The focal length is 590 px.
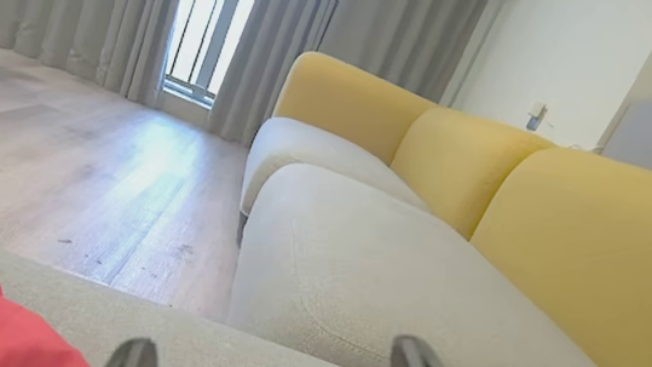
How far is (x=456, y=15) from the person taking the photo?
149.90 inches

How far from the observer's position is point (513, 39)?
312.1cm

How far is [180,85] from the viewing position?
3.857 meters

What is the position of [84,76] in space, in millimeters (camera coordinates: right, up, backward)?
(-1466, 642, -3649)

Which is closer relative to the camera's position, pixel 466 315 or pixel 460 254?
pixel 466 315

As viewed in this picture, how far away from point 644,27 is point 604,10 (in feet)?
1.122

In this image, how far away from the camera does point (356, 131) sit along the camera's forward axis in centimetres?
290.6

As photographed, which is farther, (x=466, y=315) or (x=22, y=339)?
(x=466, y=315)

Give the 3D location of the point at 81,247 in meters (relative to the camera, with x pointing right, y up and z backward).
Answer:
(-0.585, -0.148, -1.371)

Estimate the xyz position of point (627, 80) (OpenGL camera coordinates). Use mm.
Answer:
(916, 302, -1983)

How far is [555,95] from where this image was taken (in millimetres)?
2417

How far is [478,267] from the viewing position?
124.5 cm

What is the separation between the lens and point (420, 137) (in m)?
2.640

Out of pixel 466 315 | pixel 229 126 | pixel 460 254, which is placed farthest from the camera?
pixel 229 126

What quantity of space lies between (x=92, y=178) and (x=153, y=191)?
0.738 feet

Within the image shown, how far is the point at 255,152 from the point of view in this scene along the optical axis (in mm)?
2335

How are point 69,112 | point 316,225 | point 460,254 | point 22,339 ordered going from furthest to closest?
1. point 69,112
2. point 460,254
3. point 316,225
4. point 22,339

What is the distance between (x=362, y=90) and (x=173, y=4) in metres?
1.435

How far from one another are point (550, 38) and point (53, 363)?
276.1 centimetres

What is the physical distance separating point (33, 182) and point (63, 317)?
147.6cm

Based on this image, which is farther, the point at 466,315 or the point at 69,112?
the point at 69,112

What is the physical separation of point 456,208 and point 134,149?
1.372 metres

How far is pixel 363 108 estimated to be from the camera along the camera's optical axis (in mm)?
2899
